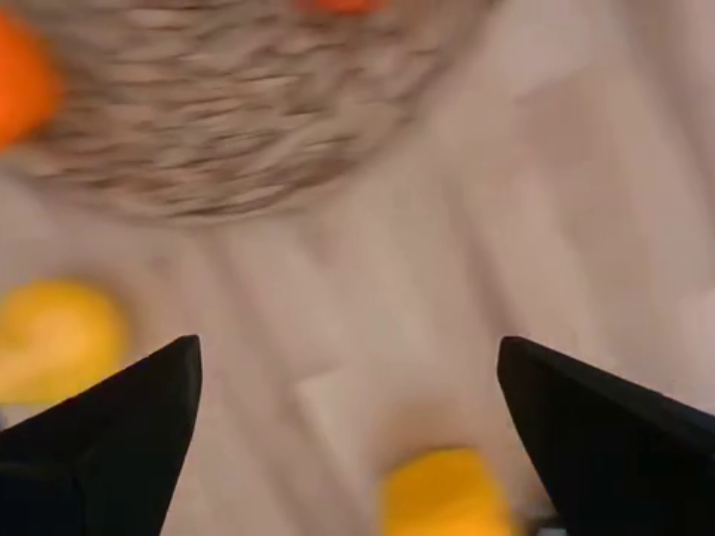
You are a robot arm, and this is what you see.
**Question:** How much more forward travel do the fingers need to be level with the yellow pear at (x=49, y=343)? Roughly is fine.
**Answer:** Approximately 12 centimetres.

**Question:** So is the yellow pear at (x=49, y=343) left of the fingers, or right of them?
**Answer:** For the yellow pear at (x=49, y=343), it's left.

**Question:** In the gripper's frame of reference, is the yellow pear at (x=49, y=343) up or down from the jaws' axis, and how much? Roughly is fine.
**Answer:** You'd move 6 centimetres down.

